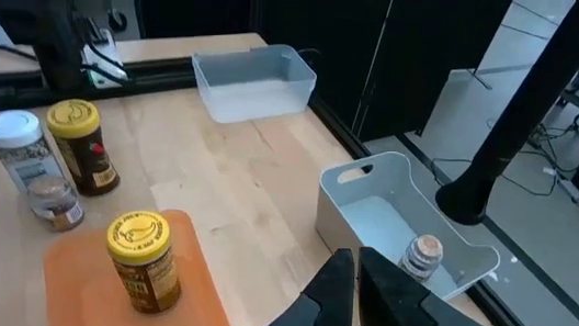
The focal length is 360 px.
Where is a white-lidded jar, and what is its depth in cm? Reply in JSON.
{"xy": [11, 126], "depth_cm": 34.6}
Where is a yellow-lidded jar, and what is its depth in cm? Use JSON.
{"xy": [139, 251], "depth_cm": 28.1}
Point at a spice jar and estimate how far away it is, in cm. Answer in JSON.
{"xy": [71, 114], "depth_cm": 37.3}
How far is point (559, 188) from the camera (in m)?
2.079
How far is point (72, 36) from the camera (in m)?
0.478
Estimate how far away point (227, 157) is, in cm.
52.8
